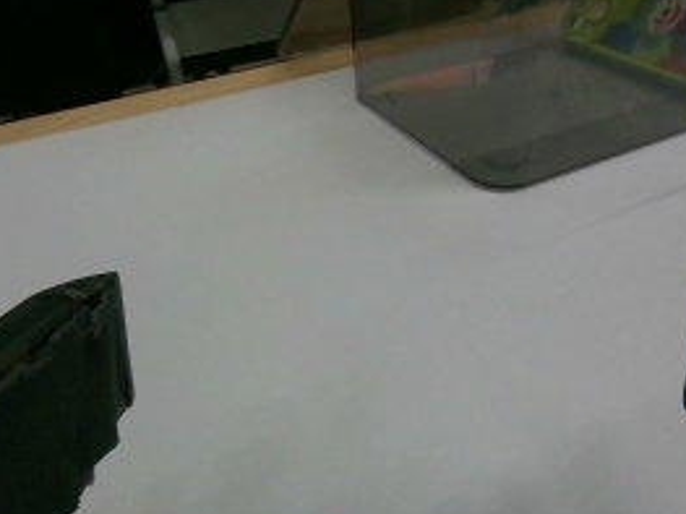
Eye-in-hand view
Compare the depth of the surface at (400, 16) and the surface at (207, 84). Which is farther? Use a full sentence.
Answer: Looking at the surface at (400, 16) and the surface at (207, 84), the one further back is the surface at (207, 84).
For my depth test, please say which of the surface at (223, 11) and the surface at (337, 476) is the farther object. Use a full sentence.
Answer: Ranking the surface at (223, 11) and the surface at (337, 476) by depth, the farther comes out as the surface at (223, 11).
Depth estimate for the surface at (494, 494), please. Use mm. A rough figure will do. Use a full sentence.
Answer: Along the camera's viewing axis, the surface at (494, 494) is 164 mm out.
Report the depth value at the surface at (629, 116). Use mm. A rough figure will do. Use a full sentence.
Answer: The surface at (629, 116) lies at roughly 299 mm from the camera.
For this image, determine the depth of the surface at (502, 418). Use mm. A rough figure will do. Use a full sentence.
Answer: The range from the camera to the surface at (502, 418) is 184 mm.
